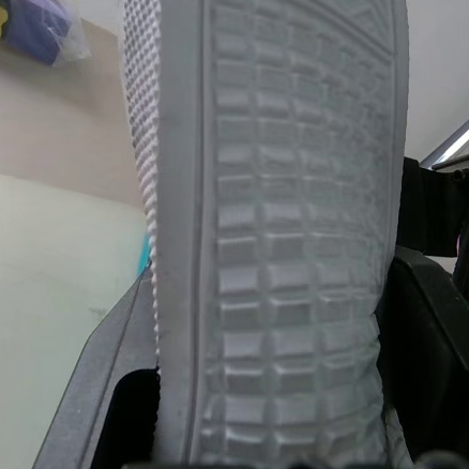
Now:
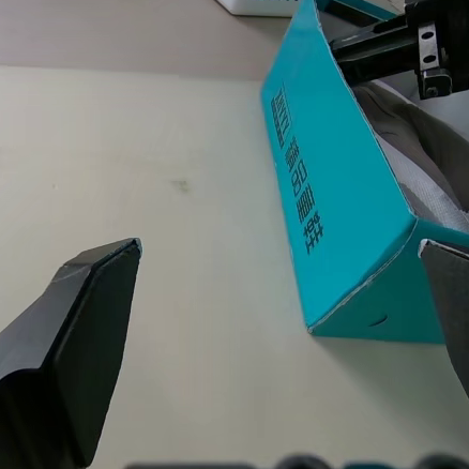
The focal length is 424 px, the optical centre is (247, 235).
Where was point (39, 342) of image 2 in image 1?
on the gripper
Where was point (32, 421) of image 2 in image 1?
on the gripper
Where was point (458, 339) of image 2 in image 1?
on the gripper
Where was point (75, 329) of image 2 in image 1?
on the gripper
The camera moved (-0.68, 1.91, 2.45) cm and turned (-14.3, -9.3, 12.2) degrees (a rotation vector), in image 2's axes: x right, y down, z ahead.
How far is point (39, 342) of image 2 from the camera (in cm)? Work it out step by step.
In image 1: it moves with the camera, so can't triangulate
Depth by eye ≈ 6.2 cm
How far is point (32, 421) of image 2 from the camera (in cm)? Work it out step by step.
In image 1: it moves with the camera, so can't triangulate
Depth by eye ≈ 6.3 cm
